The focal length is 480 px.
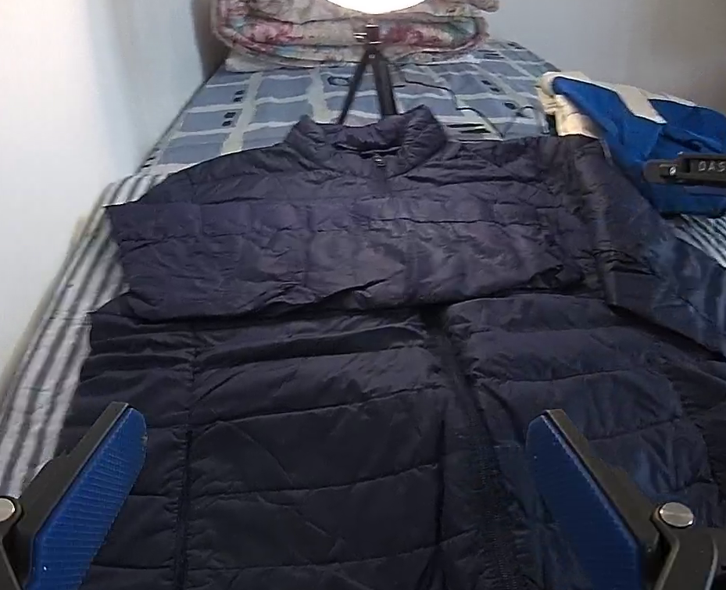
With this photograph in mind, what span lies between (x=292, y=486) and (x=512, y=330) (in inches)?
8.58

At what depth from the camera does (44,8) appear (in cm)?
38.5

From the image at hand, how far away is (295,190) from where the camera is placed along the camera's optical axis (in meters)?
0.589

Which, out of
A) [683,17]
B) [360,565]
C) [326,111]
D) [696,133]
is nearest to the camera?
[360,565]

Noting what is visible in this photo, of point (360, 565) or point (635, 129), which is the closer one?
point (360, 565)

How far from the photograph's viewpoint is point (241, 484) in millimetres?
283

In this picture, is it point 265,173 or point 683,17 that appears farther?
point 683,17

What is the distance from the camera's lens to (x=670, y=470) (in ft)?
0.925

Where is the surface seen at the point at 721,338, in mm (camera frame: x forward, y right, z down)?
(368, 349, 45)

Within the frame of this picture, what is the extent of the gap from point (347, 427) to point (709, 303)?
0.392 meters

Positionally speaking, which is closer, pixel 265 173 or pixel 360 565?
pixel 360 565

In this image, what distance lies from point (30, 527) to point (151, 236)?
0.488 meters

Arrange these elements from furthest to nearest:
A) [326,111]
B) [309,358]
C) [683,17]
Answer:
[683,17]
[326,111]
[309,358]

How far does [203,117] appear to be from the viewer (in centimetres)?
87.7

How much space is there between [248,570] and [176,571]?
44mm

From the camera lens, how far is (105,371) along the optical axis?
0.344 metres

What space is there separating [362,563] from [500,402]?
0.486 ft

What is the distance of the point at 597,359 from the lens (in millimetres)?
358

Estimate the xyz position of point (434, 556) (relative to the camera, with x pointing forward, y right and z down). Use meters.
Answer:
(0.247, 0.043, 0.151)

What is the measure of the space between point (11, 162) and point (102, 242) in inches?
6.27

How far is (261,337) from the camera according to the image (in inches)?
14.96

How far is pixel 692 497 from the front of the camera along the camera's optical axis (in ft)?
0.872

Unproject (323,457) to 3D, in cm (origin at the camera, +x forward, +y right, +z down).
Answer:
(29.7, -2.5, 10.5)
